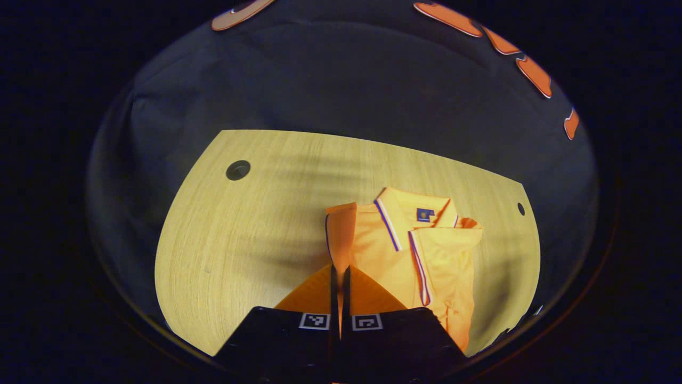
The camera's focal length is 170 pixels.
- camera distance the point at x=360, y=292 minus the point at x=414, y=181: -0.254 m.
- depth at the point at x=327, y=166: 0.342 m.
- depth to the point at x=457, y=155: 0.384 m.
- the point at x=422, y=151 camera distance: 0.409 m.
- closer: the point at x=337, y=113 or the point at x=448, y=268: The point at x=448, y=268.
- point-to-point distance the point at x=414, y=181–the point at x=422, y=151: 0.130 m.
